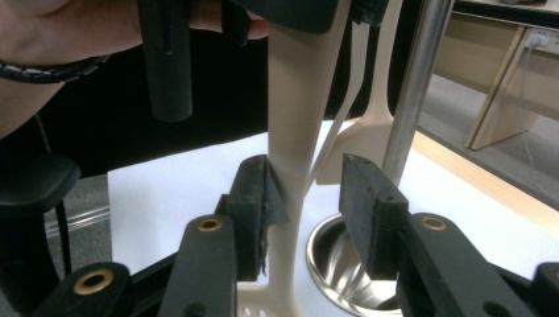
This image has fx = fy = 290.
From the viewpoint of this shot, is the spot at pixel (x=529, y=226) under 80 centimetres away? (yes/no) yes
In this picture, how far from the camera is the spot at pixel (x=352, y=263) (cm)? around 32.7 centimetres
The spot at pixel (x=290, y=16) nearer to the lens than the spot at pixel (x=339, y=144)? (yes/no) yes
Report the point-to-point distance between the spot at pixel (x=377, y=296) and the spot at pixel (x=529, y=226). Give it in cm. around 25.0 centimetres
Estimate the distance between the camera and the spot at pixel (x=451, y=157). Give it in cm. around 53.1 centimetres
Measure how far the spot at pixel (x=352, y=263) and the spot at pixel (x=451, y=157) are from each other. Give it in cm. around 33.6 centimetres
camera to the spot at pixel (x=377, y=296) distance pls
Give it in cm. around 29.8 centimetres
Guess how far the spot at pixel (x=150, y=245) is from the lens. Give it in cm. around 34.4 centimetres
